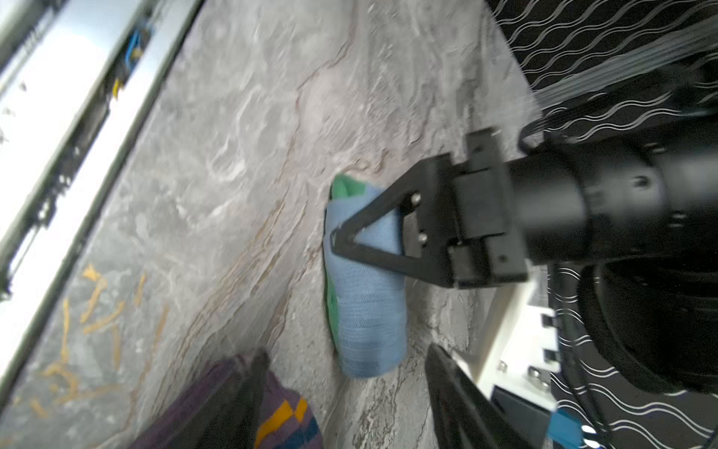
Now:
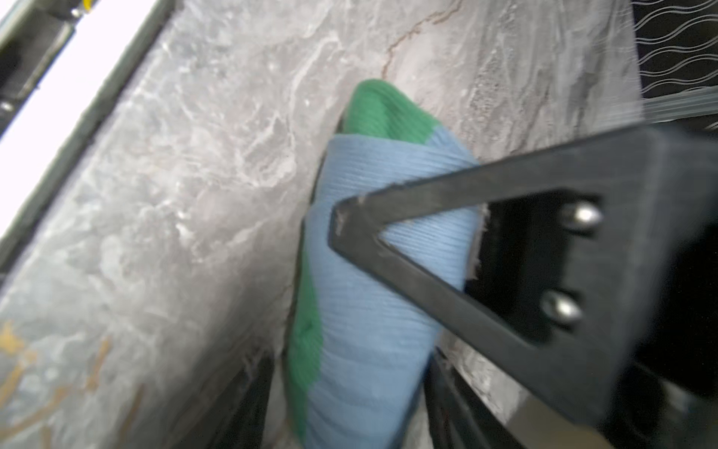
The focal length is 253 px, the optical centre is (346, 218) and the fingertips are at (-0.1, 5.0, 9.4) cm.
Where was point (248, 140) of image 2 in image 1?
[213, 154]
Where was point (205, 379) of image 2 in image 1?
[205, 302]
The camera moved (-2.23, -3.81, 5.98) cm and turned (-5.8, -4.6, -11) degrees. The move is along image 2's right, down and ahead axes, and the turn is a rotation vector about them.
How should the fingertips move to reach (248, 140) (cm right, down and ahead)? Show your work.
In image 1: (213, 154)
Lens distortion: small
Corrected for the turn = (213, 154) rotated by (5.8, 4.6, 11) degrees = (250, 106)
Shift in y = 106 - 140 = -34 px
Pixels from centre = 106 - 218 = -112 px
Depth = (focal length * move down - pixels from centre * move ahead) / shift = (253 * (-3.81) - (-112) * 5.98) / (-34) = (-963.93 - (-669.76)) / (-34) = -294.17 / (-34) = 8.7 cm
Right of the camera ~ -3.4 cm
Down from the camera ~ -2.5 cm
Offset = (right, down, depth) - fingertips = (-3.4, -2.5, 8.7) - (-0.1, 5.0, 9.4) = (-3.3, -7.5, -0.7) cm
Between the fingers? no
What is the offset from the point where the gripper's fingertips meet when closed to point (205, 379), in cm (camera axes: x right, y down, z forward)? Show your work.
In image 1: (205, 302)
Lens distortion: small
Corrected for the turn = (205, 302) rotated by (5.8, 4.6, 11) degrees = (223, 247)
Shift in y = 247 - 379 = -132 px
Pixels from centre = 247 - 218 = 29 px
Depth = (focal length * move down - pixels from centre * move ahead) / shift = (253 * (-3.81) - 29 * 5.98) / (-132) = (-963.93 - 173.42) / (-132) = -1137.35 / (-132) = 8.6 cm
Right of the camera ~ -4.8 cm
Down from the camera ~ 5.2 cm
Offset = (right, down, depth) - fingertips = (-4.8, 5.2, 8.6) - (-0.1, 5.0, 9.4) = (-4.7, 0.2, -0.8) cm
Between the fingers? maybe
